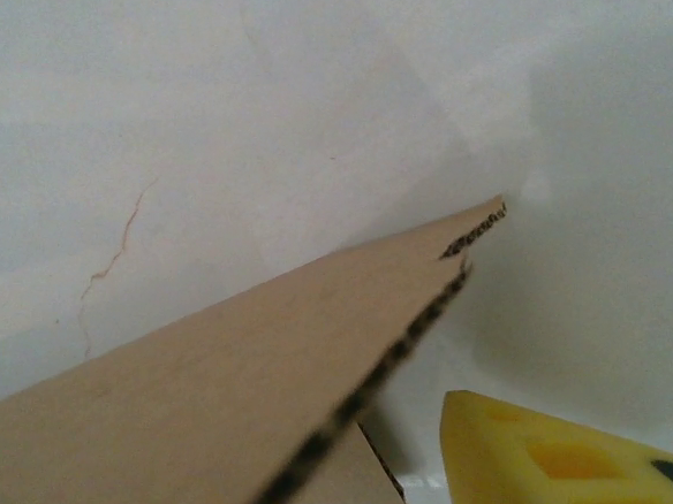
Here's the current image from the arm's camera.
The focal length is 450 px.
Which is more close to camera, the spot at x=36, y=234 or the spot at x=148, y=93? Answer in JSON.
Answer: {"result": "spot at x=148, y=93"}
Which is more close to camera, the spot at x=216, y=204 or the spot at x=77, y=178? Answer in JSON.
Answer: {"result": "spot at x=216, y=204"}
Find the distance between the spot at x=237, y=201 and the camera. I need it in millimeters. Answer in JSON.
Answer: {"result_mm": 124}
What is the depth value of the spot at x=408, y=468, in millimeters? Answer in JSON.
Answer: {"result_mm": 121}
Find the distance between the spot at x=91, y=66 and the camera. I need it in millimeters. Answer in JSON.
Answer: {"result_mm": 137}
Distance, the spot at x=148, y=93 to the spot at x=408, y=468, in millimeters? Answer in JSON.
Answer: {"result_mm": 127}
What is the direct line distance between the spot at x=216, y=204 and the spot at x=36, y=234, in millimeters? Answer in JSON.
Answer: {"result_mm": 100}
